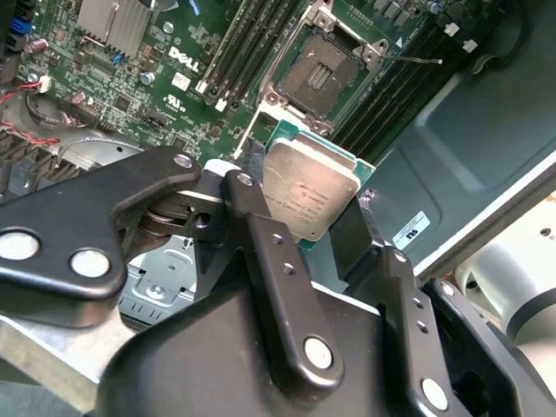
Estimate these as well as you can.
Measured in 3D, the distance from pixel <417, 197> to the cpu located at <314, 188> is fourteen centimetres.
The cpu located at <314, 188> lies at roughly fourteen centimetres from the camera.
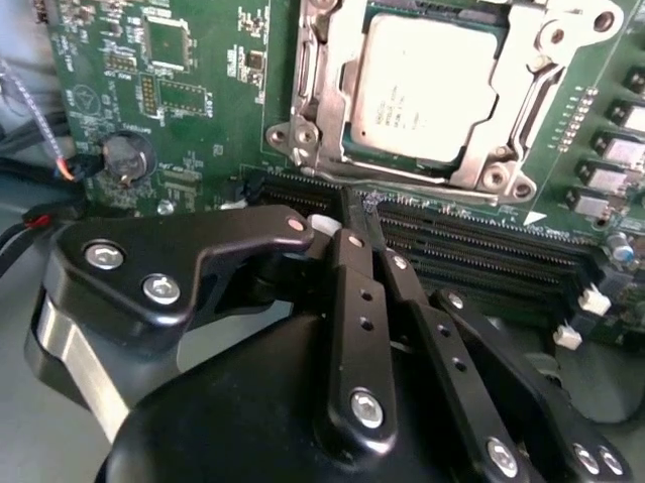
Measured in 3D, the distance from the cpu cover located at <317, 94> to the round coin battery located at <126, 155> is nine centimetres.
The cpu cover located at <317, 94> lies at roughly fourteen centimetres from the camera.
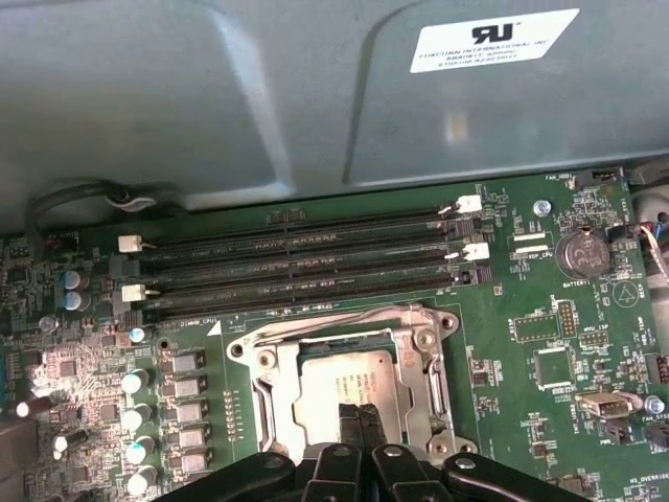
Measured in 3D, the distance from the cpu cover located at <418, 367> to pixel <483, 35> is thirteen centimetres.
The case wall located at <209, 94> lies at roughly ten centimetres from the camera.
